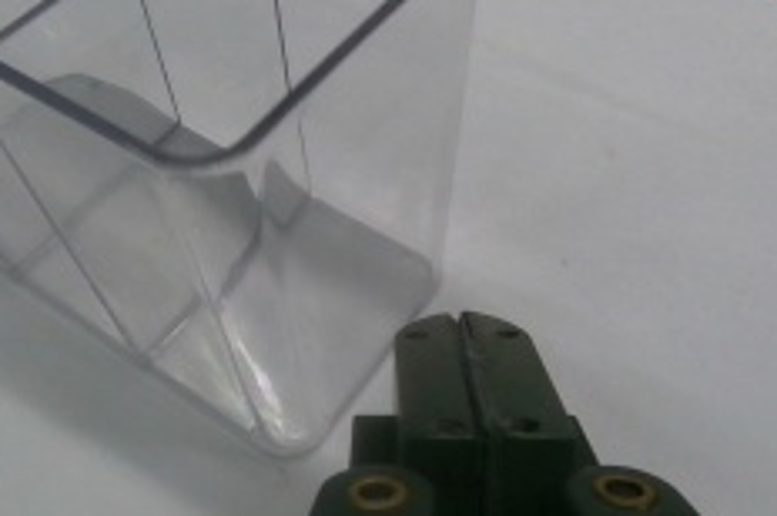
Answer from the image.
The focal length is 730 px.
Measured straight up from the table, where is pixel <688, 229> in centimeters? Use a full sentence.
Measured up from the table, pixel <688, 229> is at 0.0 centimetres.
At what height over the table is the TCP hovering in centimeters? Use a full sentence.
The tool tip's height over the table is 4.0 centimetres.
